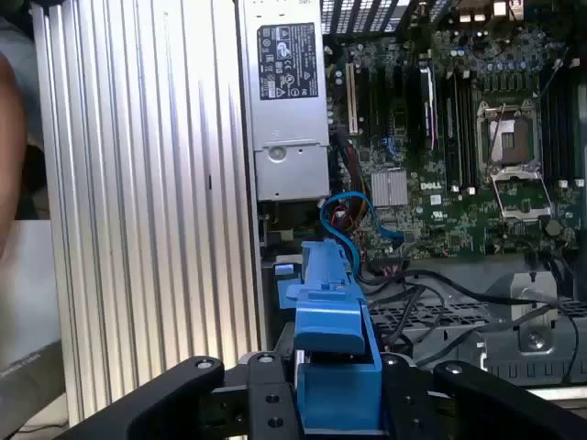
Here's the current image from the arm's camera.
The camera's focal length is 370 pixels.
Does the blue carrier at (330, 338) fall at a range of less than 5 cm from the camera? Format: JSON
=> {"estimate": false}
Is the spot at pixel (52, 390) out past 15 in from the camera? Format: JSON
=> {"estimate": true}
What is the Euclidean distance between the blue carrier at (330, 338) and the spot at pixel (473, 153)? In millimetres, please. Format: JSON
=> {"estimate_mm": 423}
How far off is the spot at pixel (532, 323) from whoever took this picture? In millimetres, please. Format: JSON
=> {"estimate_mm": 383}
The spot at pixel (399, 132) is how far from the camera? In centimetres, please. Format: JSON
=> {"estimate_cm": 45.3}
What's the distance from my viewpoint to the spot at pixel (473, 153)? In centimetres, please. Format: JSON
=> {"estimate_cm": 44.8}
